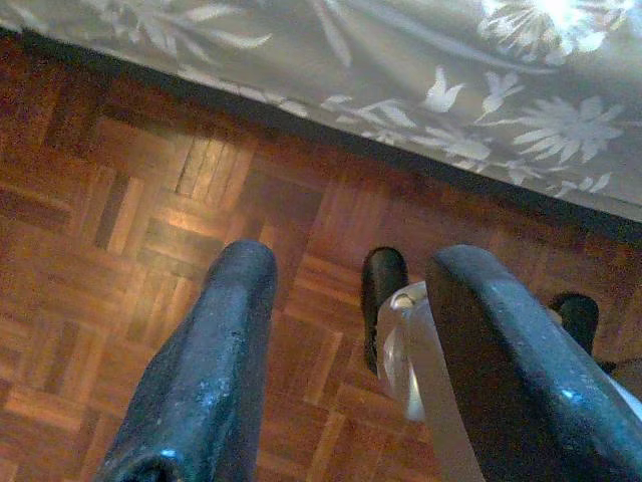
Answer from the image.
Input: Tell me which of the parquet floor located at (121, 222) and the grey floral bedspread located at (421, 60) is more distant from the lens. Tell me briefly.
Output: It would be the parquet floor.
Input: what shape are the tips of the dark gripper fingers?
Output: rounded
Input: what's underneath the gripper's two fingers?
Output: a brown wooden floor is underneath them.
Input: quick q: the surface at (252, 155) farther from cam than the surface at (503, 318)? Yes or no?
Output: Yes
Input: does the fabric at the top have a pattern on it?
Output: yes, it has a pattern on it.
